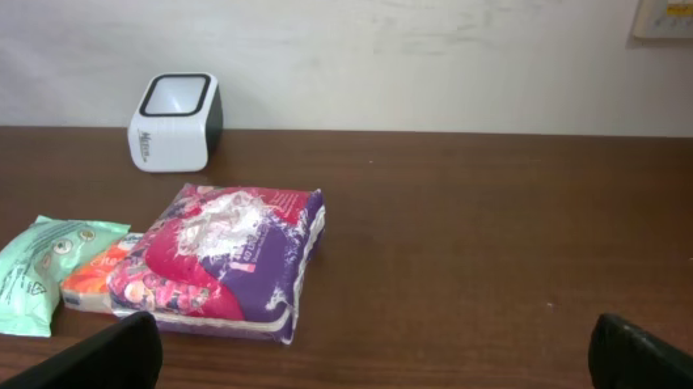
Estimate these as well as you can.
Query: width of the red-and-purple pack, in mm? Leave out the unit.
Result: 119
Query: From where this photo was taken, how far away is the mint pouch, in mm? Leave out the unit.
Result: 279
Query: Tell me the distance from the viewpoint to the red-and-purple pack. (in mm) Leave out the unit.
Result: 274
